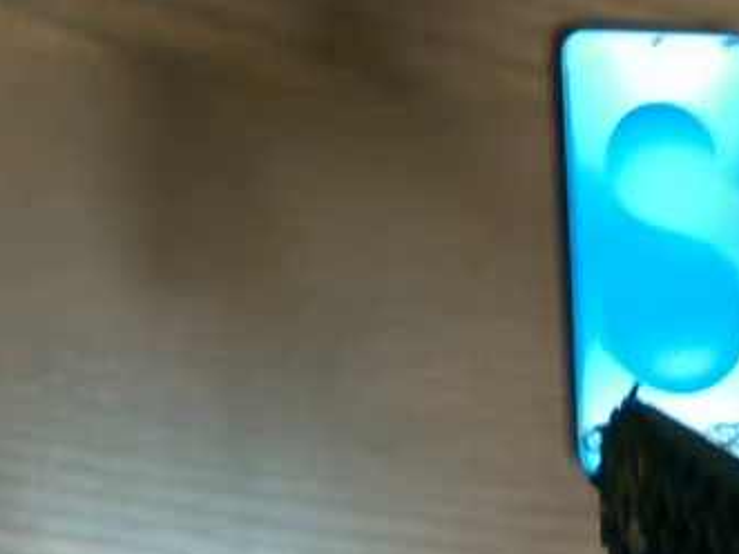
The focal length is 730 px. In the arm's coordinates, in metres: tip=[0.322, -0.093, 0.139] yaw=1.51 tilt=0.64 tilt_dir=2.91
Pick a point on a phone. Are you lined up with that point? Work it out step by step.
Phone: pixel (670, 289)
Spot straight below the gripper: (227, 360)
Gap right in the picture ≈ 0.152 m
Gap up in the picture ≈ 0.024 m
Picture right, in the arm's axes = (cos(yaw), sin(yaw)) = (cos(1.51), sin(1.51)) = (0.061, 0.998)
Picture up, in the arm's axes = (-sin(yaw), cos(yaw)) = (-0.998, 0.061)
Move = gap right * picture right + gap up * picture up = 0.152 * (0.061, 0.998) + 0.024 * (-0.998, 0.061) = (-0.015, 0.153) m
New position = tip + move = (0.322, -0.093) + (-0.015, 0.153) = (0.307, 0.060) m
Length of the move = sqrt((-0.015)^2 + 0.153^2) = 0.154 m
Lined up (within 0.02 m)? 0.154 >= 0.02, so no
